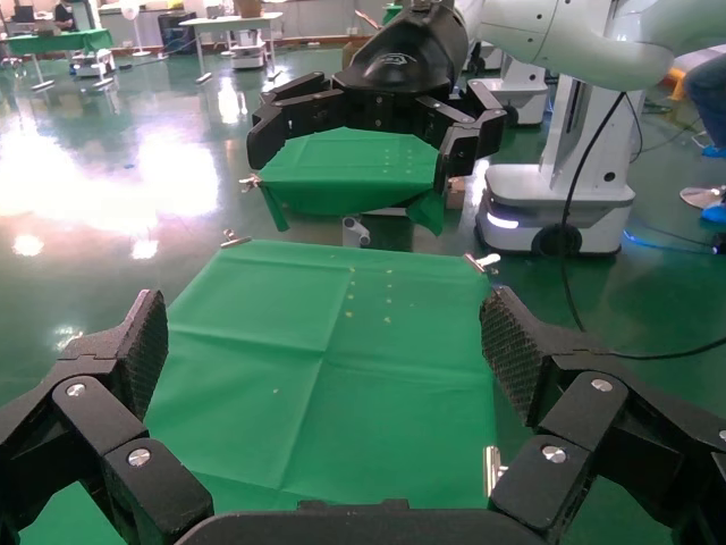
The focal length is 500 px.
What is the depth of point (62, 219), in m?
3.134
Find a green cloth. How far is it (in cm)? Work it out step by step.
Location: (89, 40)
Edges: (10, 48), (111, 38)
Size in pixels = √((111 − 10)² + (48 − 38)²) = 101 px
Actual size ≈ 141.7 cm
Depth = focal length × actual size / size in pixels = 500 × 141.7 / 101 = 701.5 cm
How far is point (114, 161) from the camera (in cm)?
398.1
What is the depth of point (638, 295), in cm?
204.4
